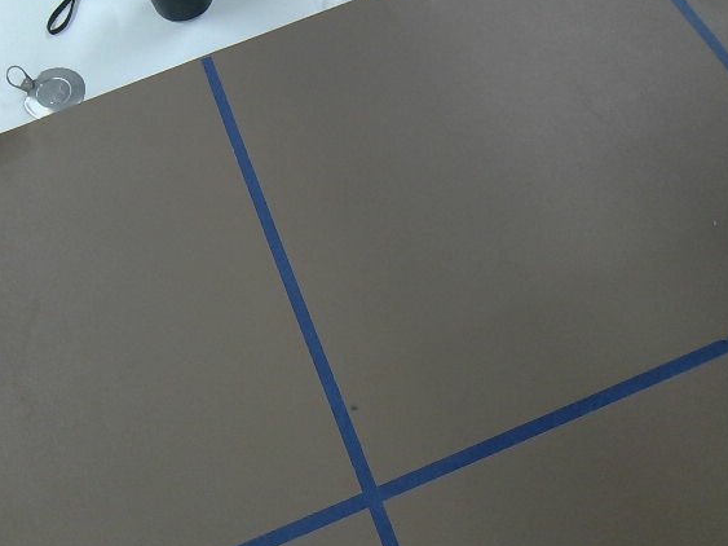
The picture puts the surface at x=348, y=408 at a depth of 427mm.
The scene depth at the surface at x=71, y=119 is 526mm.
The distance between the lens and the surface at x=429, y=300 is 451mm.
The surface at x=88, y=522 appears at a camera distance of 411mm.
The camera sees the surface at x=701, y=238 at a depth of 455mm.
The camera sees the surface at x=640, y=60 at a depth of 510mm.
In this image, the depth of the surface at x=192, y=519 is roughly 408mm.
